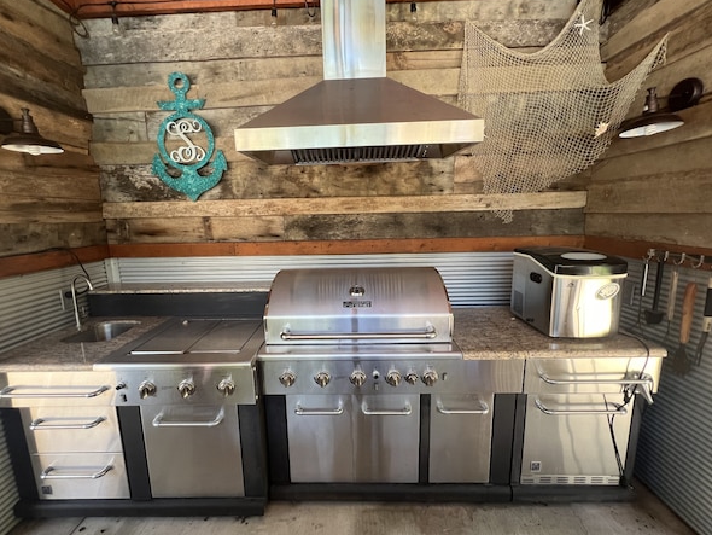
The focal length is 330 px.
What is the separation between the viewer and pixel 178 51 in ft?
6.50

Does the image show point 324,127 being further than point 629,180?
No

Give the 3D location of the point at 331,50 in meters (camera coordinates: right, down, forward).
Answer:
(-0.12, -1.02, 1.54)

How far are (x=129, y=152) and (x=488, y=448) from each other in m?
2.67

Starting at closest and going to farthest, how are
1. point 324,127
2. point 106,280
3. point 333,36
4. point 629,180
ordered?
point 324,127, point 333,36, point 629,180, point 106,280

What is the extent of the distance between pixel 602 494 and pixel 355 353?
139 cm

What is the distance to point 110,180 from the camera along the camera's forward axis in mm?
2110

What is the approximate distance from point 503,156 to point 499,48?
0.61 metres

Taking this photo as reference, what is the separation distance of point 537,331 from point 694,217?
81 centimetres

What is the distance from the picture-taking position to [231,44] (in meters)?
1.98

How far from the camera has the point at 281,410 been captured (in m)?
1.59

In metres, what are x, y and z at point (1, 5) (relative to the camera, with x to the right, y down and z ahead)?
(-1.72, -1.27, 1.55)

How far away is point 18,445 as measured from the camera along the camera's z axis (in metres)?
1.50

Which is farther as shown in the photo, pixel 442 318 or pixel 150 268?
pixel 150 268

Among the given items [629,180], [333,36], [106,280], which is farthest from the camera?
[106,280]

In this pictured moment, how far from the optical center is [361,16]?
4.97 feet

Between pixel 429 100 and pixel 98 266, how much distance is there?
2214 millimetres

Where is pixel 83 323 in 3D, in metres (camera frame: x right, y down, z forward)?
(-1.64, 0.33, 1.96)

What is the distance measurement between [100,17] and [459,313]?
9.26ft

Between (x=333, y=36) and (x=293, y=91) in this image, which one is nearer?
(x=333, y=36)

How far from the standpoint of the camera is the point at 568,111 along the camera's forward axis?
6.50ft

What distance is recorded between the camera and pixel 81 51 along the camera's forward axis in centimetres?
198

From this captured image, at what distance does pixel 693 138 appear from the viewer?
4.79ft
